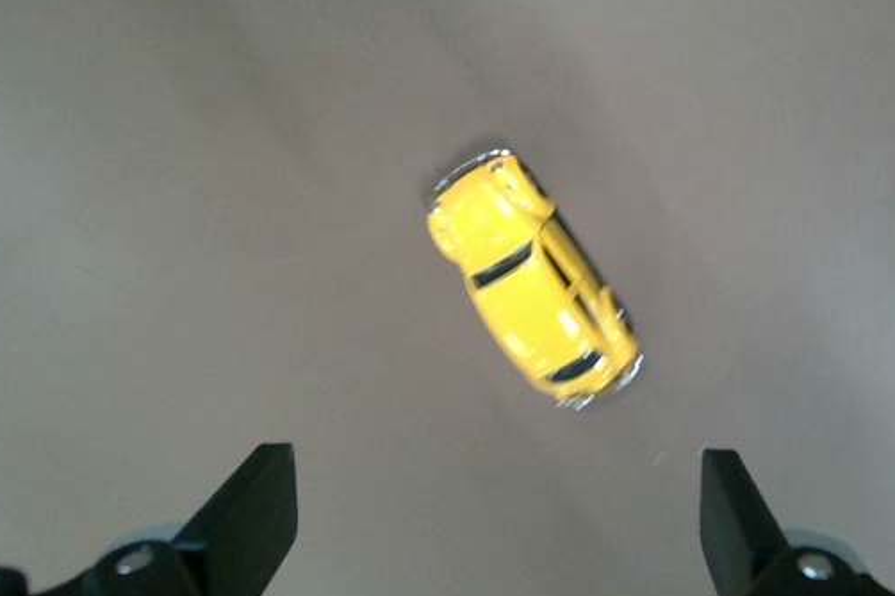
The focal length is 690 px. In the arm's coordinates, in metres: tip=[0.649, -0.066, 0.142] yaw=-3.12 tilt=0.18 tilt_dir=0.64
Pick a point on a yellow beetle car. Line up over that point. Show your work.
Yellow beetle car: at (548, 307)
Spot straight below the gripper: (556, 314)
Error right in the image ≈ -0.004 m
Error up in the image ≈ 0.002 m
Image right, in the arm's axes = (cos(yaw), sin(yaw)) = (cos(-3.12), sin(-3.12)) = (-1.000, -0.022)
Image up, in the arm's axes = (-sin(yaw), cos(yaw)) = (0.022, -1.000)
Move = error right * image right + error up * image up = -0.004 * (-1.000, -0.022) + 0.002 * (0.022, -1.000) = (0.004, -0.002) m
New position = tip + move = (0.649, -0.066) + (0.004, -0.002) = (0.653, -0.068) m
Distance to move = sqrt(0.004^2 + (-0.002)^2) = 0.004 m
Lined up before the move (within 0.02 m)? 0.004 < 0.02, so yes
